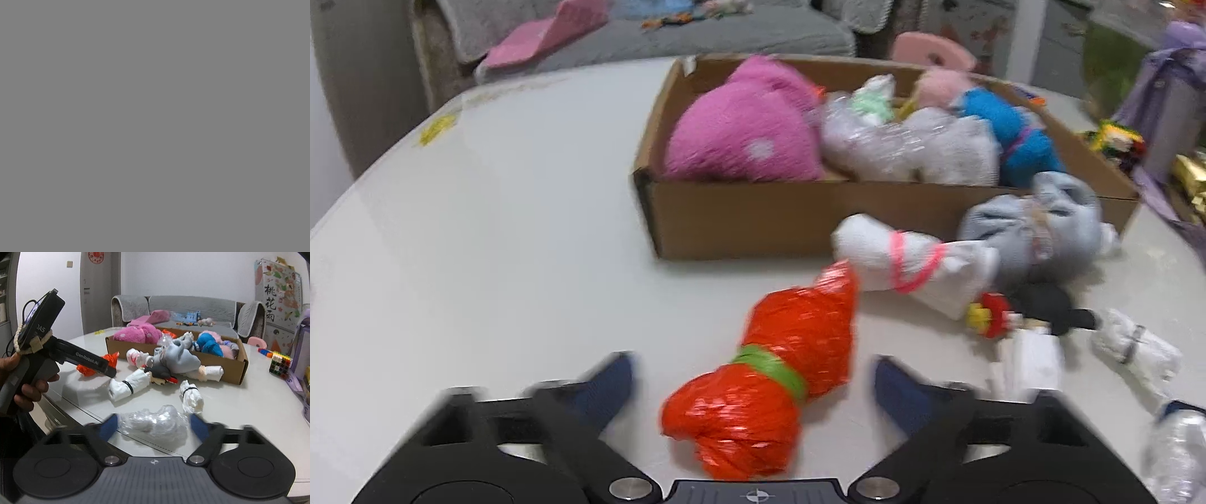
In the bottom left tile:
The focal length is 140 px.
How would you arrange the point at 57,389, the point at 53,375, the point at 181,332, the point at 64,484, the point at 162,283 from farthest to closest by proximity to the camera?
the point at 162,283 → the point at 181,332 → the point at 57,389 → the point at 53,375 → the point at 64,484

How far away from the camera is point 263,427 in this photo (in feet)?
0.47

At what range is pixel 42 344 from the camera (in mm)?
137

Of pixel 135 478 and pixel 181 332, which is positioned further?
pixel 181 332

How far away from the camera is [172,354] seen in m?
0.21

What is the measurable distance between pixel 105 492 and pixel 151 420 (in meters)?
0.09

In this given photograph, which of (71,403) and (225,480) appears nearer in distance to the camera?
(225,480)

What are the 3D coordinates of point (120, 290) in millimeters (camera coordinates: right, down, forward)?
(-537, -1509, 1939)

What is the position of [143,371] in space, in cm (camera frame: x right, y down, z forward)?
(-1.6, -1.9, 22.3)

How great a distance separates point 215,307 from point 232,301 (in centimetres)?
24.6

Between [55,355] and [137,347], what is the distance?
176 mm

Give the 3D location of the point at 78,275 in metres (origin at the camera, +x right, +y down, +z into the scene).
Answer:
(-0.923, -1.317, 1.198)

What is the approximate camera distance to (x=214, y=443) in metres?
0.07

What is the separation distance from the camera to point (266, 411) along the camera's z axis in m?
0.17

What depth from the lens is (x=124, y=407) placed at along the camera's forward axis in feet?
0.62

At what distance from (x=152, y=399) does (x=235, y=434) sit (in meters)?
0.14

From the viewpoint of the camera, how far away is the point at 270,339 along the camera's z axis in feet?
3.36

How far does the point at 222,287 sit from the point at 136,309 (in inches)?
45.26

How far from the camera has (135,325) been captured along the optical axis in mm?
1422

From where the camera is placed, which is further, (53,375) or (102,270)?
(102,270)

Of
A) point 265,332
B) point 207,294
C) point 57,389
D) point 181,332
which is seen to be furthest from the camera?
point 207,294

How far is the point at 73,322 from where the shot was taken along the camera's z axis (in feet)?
4.68

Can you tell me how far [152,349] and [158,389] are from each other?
0.322 feet
